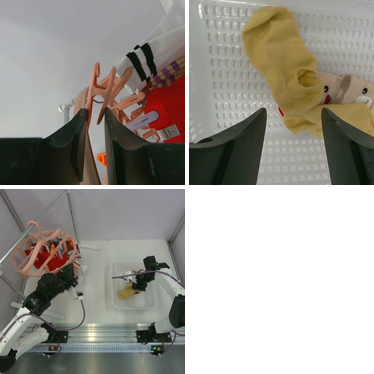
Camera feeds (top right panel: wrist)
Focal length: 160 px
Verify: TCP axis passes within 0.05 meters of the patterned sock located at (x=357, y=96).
no
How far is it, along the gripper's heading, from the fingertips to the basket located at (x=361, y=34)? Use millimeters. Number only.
124
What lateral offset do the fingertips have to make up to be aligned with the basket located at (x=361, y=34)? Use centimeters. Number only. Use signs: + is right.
9.5
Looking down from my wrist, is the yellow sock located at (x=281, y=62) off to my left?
yes
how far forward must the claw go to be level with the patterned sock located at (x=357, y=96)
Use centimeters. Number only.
5.7
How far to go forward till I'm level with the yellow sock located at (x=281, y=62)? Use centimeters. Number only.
7.0
